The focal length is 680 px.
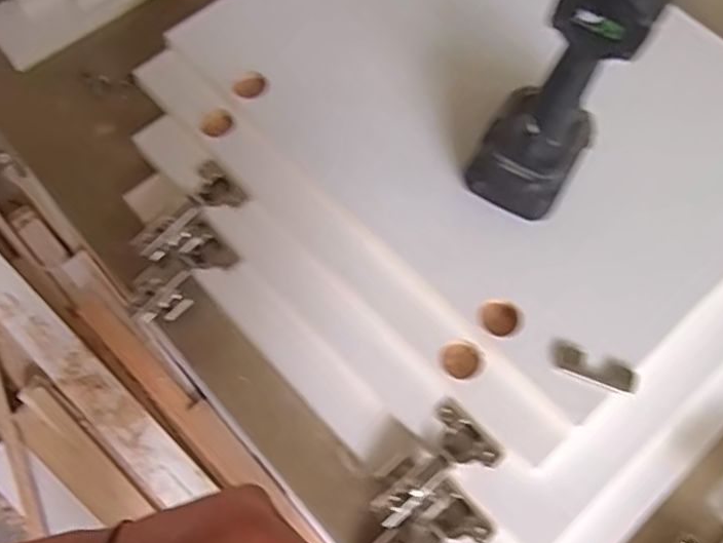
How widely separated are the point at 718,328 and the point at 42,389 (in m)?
1.19

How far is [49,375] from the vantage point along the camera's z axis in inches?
51.40

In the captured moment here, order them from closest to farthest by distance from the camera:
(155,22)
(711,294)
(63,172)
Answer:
1. (711,294)
2. (63,172)
3. (155,22)

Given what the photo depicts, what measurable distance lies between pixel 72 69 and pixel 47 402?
2.656ft

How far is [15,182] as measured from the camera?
1546 millimetres

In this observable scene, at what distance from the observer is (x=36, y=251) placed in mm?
1437

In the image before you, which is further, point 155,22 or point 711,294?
point 155,22

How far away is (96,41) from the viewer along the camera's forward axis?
2.482 ft

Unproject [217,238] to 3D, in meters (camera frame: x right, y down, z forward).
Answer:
(-0.138, -0.031, 0.637)

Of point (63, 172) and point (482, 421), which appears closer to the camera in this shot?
point (482, 421)

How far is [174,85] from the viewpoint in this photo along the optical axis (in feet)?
2.31

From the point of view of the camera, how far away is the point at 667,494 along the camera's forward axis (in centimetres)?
58.3

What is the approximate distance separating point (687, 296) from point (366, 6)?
1.438ft

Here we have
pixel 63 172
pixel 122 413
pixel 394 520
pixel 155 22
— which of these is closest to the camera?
pixel 394 520

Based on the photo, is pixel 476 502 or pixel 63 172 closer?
pixel 476 502

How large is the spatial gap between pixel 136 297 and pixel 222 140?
174mm

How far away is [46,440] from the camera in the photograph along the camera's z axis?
128.2cm

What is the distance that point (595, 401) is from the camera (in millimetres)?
553

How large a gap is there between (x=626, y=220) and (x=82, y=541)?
51.8 centimetres

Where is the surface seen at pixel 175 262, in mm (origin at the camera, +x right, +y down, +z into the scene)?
(-177, -8, 629)

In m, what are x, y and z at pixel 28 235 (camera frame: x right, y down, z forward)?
(-0.739, -0.080, 1.449)

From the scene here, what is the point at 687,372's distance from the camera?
601mm

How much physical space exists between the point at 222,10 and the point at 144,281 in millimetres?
296
